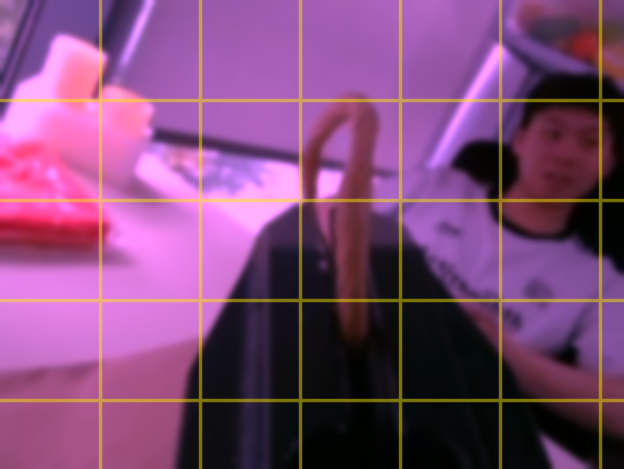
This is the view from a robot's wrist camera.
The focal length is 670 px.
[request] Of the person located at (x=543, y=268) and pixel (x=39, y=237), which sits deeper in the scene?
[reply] the person located at (x=543, y=268)
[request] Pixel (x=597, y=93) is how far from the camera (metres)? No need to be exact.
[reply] 1.08m
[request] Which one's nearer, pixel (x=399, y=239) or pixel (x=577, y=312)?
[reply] pixel (x=399, y=239)
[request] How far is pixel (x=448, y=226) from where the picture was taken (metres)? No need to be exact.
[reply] 1.17m
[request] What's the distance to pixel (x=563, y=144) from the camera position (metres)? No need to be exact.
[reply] 1.09m
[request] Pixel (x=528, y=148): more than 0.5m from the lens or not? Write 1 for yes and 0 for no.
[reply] 1
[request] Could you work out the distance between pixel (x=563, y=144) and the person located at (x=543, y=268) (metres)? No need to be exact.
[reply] 0.21m
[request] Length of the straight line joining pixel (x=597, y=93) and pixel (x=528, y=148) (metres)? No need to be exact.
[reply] 0.13m
